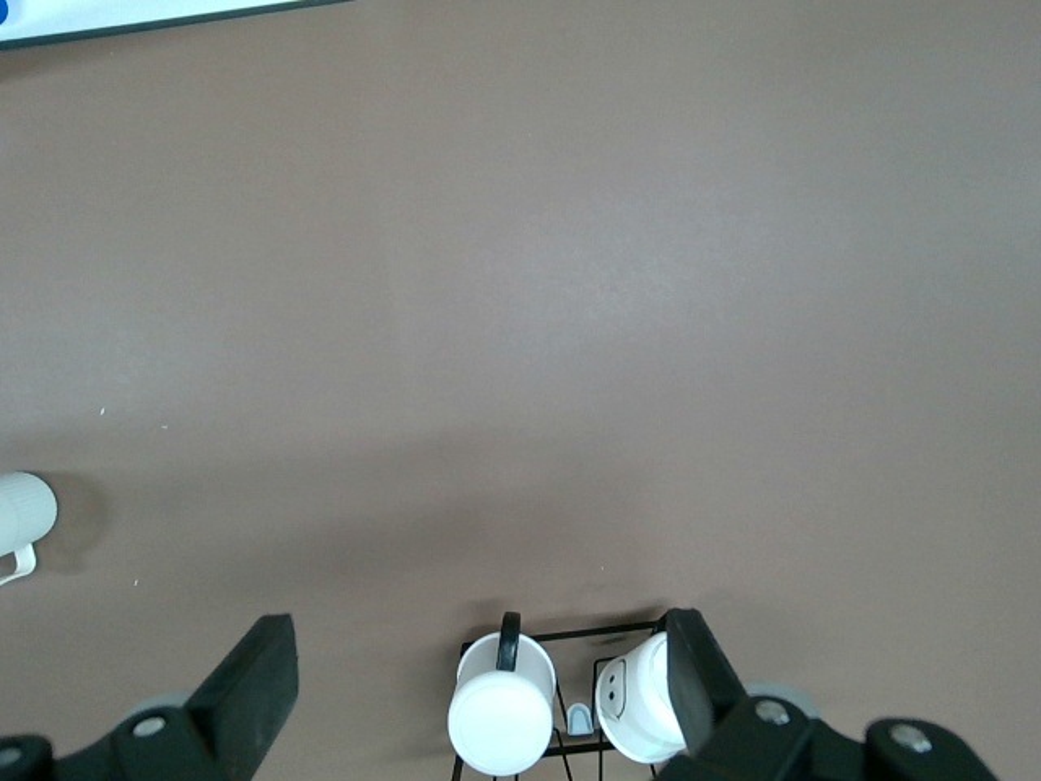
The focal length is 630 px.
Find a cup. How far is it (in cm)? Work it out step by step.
Position in the image: (500, 711)
Opposite edges: (456, 691), (552, 698)
Span in the image = √((552 - 456)² + (698 - 691)²) = 96 px
Real span ≈ 8.3 cm
Depth = focal length × real span / span in the image = 630 × 8.3 / 96 = 54.5 cm
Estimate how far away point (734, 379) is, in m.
0.64
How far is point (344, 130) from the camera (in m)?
0.62
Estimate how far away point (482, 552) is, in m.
0.67
